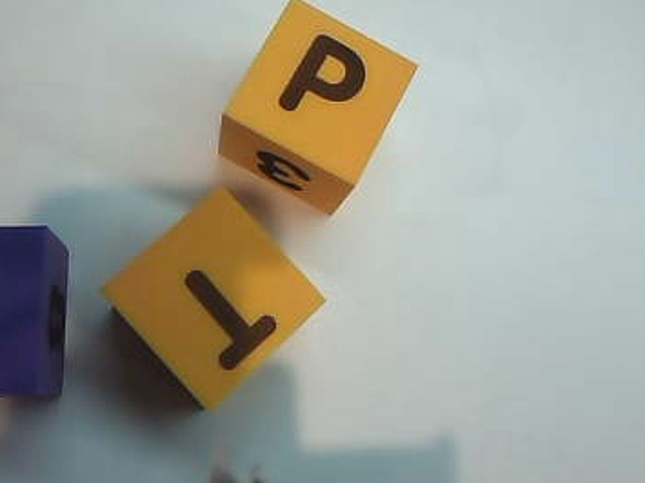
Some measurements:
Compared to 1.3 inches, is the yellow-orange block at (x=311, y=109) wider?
Yes
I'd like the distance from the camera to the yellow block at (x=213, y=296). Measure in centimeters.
25.6 centimeters
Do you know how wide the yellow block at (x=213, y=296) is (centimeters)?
4.9 centimeters
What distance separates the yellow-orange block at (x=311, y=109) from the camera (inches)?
10.8 inches
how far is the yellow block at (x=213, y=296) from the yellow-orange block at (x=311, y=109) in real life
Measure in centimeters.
7.0 centimeters
